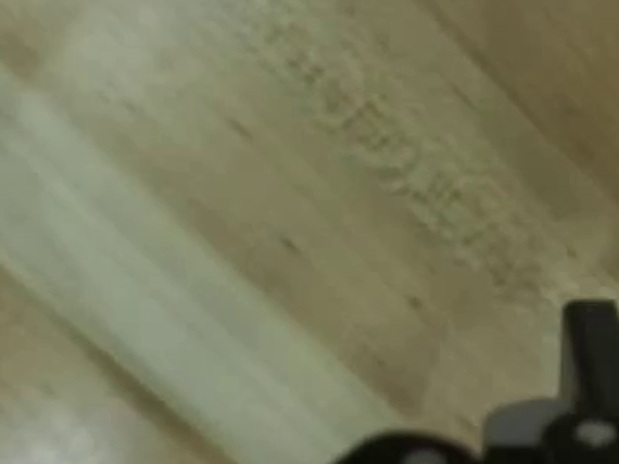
Prompt: Please tell me the depth of the spot at (125, 155) as seen from the camera. Answer in metres.
Response: 0.204 metres

Prompt: I'd like the distance from the camera to the spot at (184, 338). Answer in metres.
Response: 0.209 metres

Prompt: the camera and the spot at (179, 396) more than 0.3 metres apart? Yes or no?
Response: no

Prompt: Say the depth of the spot at (518, 15). Answer in metres.
Response: 0.192 metres

